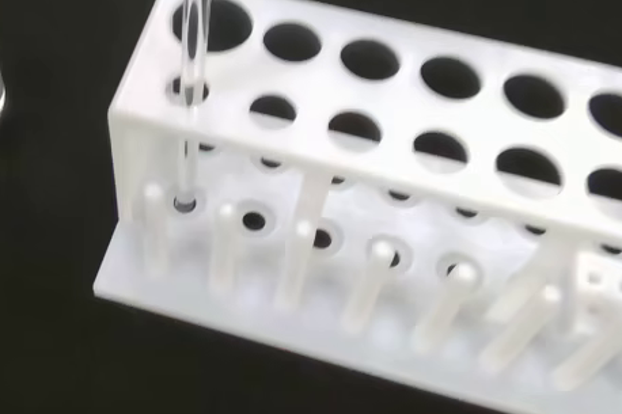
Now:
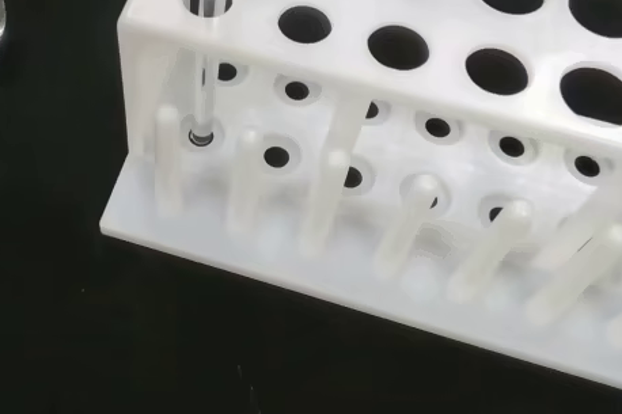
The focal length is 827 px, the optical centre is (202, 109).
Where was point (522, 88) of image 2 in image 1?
[462, 167]
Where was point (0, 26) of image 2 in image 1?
[1, 102]
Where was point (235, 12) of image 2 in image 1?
[212, 101]
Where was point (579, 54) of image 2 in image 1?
[512, 136]
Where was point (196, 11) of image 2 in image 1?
[177, 100]
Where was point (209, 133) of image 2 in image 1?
[192, 200]
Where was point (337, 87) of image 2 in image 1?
[302, 166]
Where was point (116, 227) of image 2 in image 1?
[107, 289]
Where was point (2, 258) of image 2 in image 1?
[3, 321]
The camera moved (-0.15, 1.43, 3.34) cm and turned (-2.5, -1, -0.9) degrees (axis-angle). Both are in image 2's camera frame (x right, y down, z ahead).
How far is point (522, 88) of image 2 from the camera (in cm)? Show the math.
In image 1: (462, 167)
Lens distortion: small
With the camera's turn undone = (462, 167) rotated by (2.5, 1, 0.9) degrees = (477, 135)
Parallax in y = 135 - 88 = 47 px
Pixels from centre = 135 - 109 = 26 px
Depth = (focal length · move down - pixels from centre · move ahead) / parallax = (827 · 1.43 - 26 · 3.34) / 47 = (1182.61 - 86.84) / 47 = 1095.77 / 47 = 23.3 cm
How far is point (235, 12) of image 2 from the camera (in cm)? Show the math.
In image 1: (212, 101)
Lens distortion: small
With the camera's turn undone = (212, 101) rotated by (2.5, 1, 0.9) degrees = (227, 65)
Parallax in y = 65 - 12 = 53 px
Pixels from centre = 65 - 109 = -44 px
Depth = (focal length · move down - pixels from centre · move ahead) / parallax = (827 · 1.43 - (-44) · 3.34) / 53 = (1182.61 - (-146.96)) / 53 = 1329.57 / 53 = 25.1 cm
